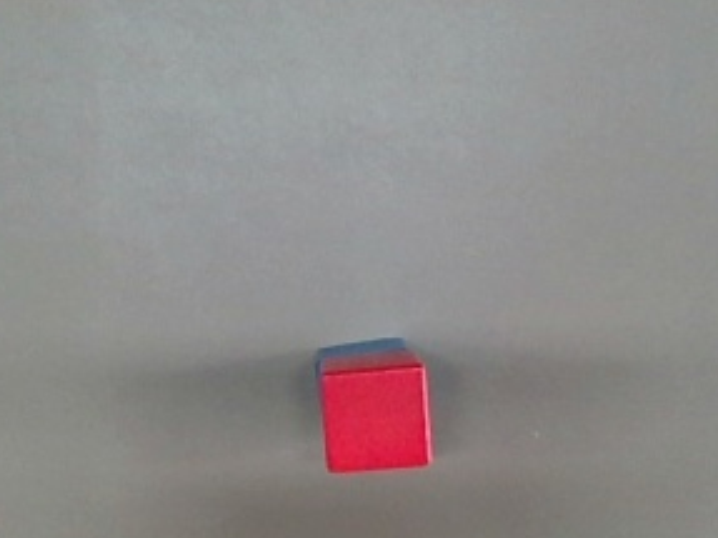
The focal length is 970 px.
The scene depth at the surface at (449, 361) is 55.1 centimeters.
The surface at (641, 424) lies at roughly 55.7 centimeters from the camera.
The surface at (359, 524) lies at a distance from the surface at (641, 424) of about 17.3 centimeters.
From the lens, the surface at (359, 524) is about 55.6 centimeters away.
